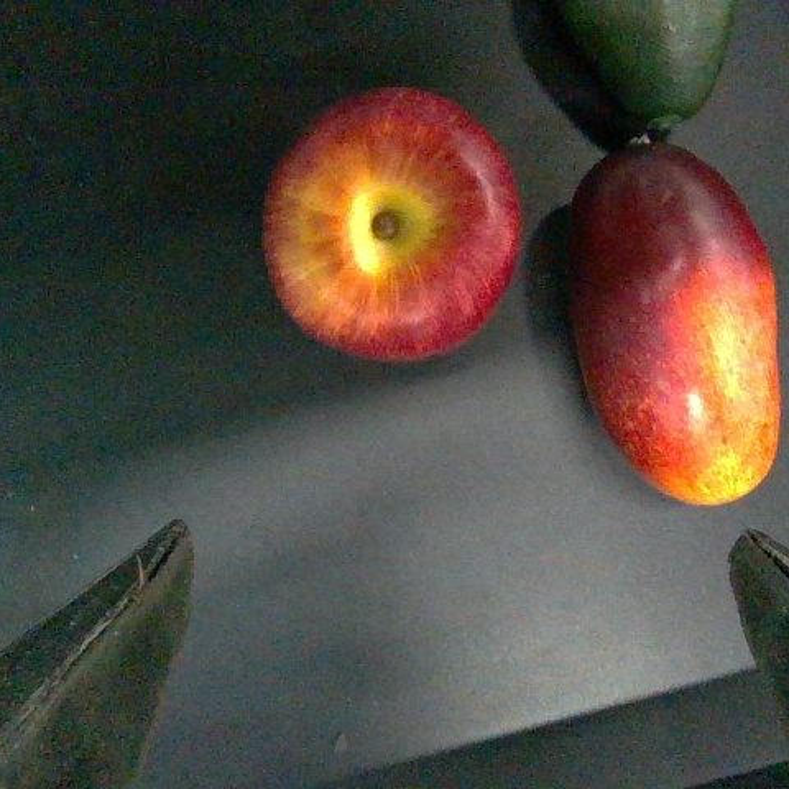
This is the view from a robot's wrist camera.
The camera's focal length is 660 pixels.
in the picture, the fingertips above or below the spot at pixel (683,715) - Above.
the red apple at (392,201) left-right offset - Left 1.3 centimetres.
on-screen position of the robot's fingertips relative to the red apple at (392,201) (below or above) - Below.
